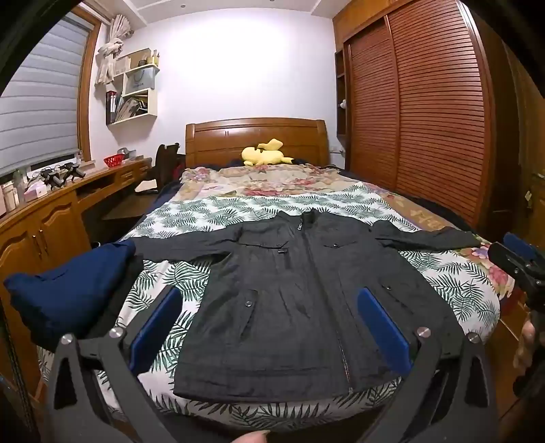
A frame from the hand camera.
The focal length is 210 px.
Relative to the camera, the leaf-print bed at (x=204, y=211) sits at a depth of 91.8 centimeters.
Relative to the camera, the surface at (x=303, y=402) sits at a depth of 20.7 centimeters.
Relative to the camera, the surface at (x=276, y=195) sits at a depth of 118.1 centimeters.
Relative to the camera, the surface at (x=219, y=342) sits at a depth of 28.3 centimeters.
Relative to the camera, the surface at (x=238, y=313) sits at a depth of 36.5 centimeters.
